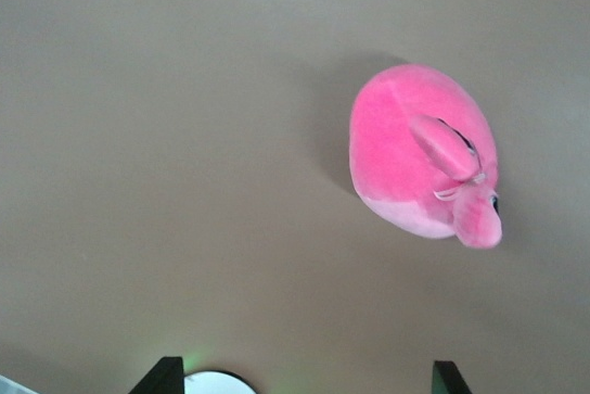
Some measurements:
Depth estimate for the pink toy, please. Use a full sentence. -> The pink toy sits 341 mm from the camera.
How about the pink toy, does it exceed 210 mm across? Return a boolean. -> false
